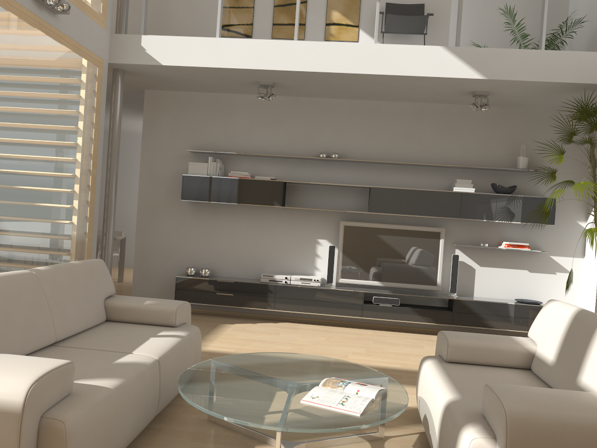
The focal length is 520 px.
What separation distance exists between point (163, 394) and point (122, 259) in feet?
19.3

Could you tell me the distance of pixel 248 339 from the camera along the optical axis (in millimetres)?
5166

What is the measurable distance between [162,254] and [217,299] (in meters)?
0.96

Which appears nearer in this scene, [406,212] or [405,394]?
[405,394]

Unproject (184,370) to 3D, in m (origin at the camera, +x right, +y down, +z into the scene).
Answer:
(-0.73, 0.93, 3.30)

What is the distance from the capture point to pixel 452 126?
609cm

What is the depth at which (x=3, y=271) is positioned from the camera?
3.91 m

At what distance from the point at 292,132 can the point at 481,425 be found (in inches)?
181

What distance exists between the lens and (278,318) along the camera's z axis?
625cm

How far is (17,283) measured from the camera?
109 inches

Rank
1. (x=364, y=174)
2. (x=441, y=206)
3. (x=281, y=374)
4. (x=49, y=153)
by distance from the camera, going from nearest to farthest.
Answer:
(x=281, y=374)
(x=49, y=153)
(x=441, y=206)
(x=364, y=174)

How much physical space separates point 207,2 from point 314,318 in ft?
13.4

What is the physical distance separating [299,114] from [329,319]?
2509 millimetres

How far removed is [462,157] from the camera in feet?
19.9

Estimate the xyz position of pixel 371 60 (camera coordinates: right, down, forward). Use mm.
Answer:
(713, -1600, 5077)

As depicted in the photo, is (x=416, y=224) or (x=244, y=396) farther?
(x=416, y=224)

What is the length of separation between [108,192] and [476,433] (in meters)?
4.54

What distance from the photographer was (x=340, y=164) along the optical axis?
6.21 meters

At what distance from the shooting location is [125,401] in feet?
7.94

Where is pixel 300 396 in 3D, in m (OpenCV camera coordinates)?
(0.01, 0.85, 2.53)

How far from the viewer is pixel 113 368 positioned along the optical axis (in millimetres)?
2593

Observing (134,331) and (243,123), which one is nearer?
(134,331)

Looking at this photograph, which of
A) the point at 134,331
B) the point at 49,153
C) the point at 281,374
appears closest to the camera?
the point at 281,374
